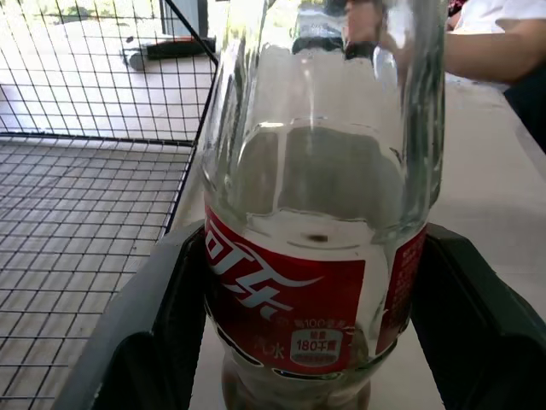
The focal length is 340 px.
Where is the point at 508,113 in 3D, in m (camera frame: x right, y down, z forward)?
(0.288, -0.113, 0.413)

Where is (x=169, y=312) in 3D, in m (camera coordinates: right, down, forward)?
(-0.020, 0.020, 0.063)

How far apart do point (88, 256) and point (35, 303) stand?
1.32 inches

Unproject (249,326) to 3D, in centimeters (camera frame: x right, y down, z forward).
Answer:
(-0.5, 2.5, 7.1)

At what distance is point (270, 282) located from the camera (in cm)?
6.3

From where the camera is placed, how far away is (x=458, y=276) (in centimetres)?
6.7

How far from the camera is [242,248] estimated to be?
0.210 ft

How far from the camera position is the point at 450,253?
7.1 cm

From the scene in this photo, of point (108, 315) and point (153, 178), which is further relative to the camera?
point (153, 178)

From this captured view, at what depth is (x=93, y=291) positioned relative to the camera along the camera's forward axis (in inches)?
6.54

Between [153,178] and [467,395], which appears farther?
[153,178]

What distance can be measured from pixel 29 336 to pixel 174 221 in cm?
9.4

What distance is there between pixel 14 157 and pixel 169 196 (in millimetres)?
135

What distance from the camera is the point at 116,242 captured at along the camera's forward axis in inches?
7.63

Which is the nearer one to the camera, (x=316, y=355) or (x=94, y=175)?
(x=316, y=355)

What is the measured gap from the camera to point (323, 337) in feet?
0.220

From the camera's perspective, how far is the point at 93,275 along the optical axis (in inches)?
6.86

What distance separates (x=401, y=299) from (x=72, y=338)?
142mm

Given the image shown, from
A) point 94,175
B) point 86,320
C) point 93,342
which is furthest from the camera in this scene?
point 94,175

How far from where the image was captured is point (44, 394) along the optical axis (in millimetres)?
128

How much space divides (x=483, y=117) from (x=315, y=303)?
1.386 feet

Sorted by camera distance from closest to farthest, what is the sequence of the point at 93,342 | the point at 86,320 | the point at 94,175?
the point at 93,342
the point at 86,320
the point at 94,175

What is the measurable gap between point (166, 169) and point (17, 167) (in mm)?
109
